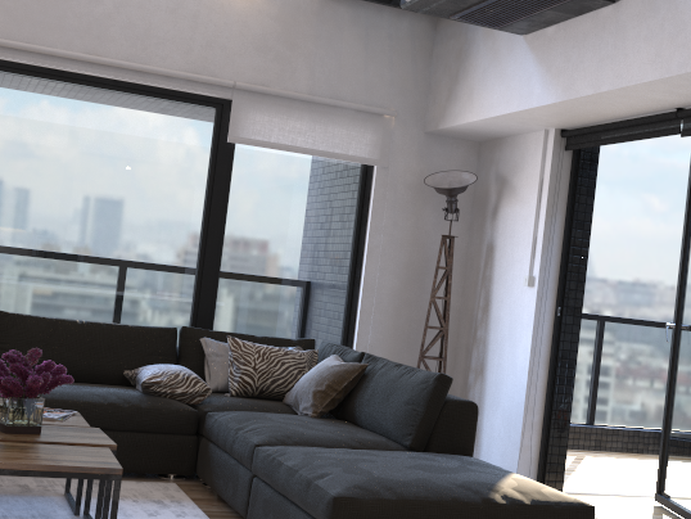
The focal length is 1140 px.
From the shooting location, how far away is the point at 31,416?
4205 mm

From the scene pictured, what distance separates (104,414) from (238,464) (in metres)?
0.87

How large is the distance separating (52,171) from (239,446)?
248cm

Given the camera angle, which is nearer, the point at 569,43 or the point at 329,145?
the point at 569,43

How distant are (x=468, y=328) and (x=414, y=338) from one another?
0.35 m

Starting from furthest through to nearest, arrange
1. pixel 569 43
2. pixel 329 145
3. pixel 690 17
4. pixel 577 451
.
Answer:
pixel 577 451 > pixel 329 145 > pixel 569 43 > pixel 690 17

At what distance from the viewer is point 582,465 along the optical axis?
7.89 metres

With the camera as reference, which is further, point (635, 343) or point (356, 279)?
point (635, 343)

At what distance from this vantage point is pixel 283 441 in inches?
186

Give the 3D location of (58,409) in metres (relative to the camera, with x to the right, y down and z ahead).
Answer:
(-1.31, 0.69, 5.33)

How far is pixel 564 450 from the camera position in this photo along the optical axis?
648cm

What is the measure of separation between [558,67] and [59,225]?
295 centimetres

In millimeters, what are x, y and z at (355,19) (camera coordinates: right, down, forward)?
(62, -1486, 7072)

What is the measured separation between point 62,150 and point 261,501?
117 inches

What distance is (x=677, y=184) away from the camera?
142 ft

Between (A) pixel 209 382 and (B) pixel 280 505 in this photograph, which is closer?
(B) pixel 280 505

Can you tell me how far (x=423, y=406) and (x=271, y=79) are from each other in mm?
2754

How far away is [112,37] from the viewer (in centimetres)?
660

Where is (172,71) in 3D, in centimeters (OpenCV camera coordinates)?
(-99, -109, 667)

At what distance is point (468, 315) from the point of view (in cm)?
722

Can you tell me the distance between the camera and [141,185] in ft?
22.1

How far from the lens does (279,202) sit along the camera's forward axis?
7.02m

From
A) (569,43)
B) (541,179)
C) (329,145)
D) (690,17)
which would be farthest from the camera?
(329,145)
